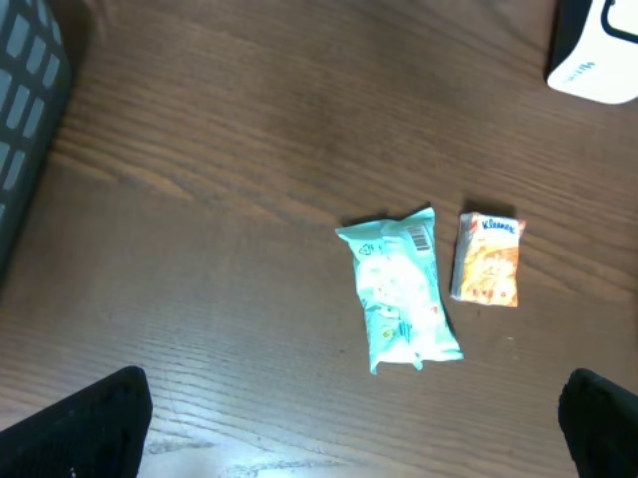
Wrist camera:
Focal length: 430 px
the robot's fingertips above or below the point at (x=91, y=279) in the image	below
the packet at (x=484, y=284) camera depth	34.8 cm
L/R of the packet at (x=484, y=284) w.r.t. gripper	right
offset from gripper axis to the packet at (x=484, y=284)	right: 10.6 cm, then down: 11.3 cm
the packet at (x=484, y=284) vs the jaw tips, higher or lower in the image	higher
